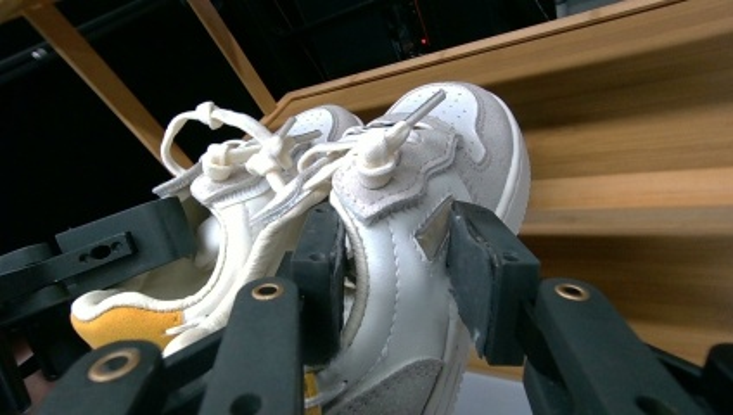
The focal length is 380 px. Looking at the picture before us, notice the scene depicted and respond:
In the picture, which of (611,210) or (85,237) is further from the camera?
(611,210)

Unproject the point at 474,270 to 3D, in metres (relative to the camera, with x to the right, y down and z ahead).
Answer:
(0.023, 0.014, 0.081)

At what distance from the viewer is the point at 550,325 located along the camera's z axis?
0.062 meters

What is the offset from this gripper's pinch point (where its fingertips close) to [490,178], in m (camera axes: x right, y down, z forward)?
(0.032, -0.016, 0.013)

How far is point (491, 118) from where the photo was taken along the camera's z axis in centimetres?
14.0

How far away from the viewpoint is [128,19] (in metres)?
0.985

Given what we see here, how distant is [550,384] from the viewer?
6.4 centimetres

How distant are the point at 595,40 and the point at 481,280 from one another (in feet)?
0.879

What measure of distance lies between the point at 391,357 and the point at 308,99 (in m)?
0.389

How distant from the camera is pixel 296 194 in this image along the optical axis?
108 millimetres

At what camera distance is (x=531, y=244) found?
0.382 metres

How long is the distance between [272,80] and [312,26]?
256 mm

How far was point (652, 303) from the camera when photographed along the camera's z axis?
294mm

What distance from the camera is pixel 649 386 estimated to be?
0.048m

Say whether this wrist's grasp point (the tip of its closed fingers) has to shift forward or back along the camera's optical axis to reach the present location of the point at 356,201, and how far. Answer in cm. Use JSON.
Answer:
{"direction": "back", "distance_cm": 1.9}

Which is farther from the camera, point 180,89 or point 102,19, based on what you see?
point 180,89

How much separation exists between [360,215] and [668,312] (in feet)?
1.025

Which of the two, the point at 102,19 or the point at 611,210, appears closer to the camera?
the point at 611,210

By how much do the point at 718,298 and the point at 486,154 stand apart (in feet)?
0.919

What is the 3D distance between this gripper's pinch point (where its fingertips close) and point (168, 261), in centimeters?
7.0

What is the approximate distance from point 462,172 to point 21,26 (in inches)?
45.67

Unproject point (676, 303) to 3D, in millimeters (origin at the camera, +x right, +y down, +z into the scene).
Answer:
(239, 74, 287)

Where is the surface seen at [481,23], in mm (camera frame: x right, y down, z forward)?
(498, -791, 1610)

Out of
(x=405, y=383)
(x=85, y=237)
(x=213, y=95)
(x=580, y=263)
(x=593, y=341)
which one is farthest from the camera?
(x=213, y=95)

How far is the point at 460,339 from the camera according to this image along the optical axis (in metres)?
0.094

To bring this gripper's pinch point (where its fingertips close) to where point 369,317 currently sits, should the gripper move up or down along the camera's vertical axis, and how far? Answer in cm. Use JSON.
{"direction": "down", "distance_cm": 1.9}

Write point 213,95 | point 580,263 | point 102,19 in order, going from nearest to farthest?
point 580,263 → point 102,19 → point 213,95
